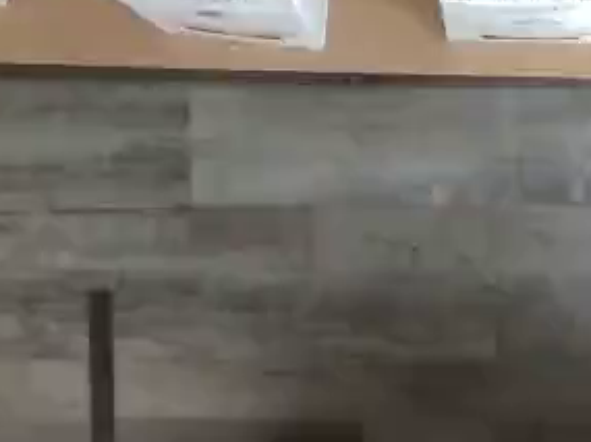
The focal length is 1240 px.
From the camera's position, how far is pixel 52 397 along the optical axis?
1039 mm

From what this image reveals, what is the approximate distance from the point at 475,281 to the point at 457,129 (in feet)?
0.402

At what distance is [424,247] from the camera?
3.267 ft

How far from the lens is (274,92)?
1.017m

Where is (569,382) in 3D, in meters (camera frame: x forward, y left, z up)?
(0.978, -0.218, -0.129)

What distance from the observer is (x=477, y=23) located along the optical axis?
0.852m

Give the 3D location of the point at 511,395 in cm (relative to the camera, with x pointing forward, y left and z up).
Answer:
(98.5, -17.2, -14.0)

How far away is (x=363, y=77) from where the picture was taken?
0.999 m

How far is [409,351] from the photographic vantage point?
99.7 cm

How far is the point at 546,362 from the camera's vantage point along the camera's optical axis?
981 millimetres

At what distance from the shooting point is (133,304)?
1.030 metres

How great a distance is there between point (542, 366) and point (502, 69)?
24.1cm

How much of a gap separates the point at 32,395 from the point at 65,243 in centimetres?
12.5

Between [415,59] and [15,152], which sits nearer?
[415,59]

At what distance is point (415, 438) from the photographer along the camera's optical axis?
3.269 feet

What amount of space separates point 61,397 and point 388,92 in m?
0.360

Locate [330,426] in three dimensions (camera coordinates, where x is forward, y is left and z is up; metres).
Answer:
(1.006, -0.028, -0.165)

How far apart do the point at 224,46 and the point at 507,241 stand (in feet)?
0.876

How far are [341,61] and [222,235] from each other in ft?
0.594
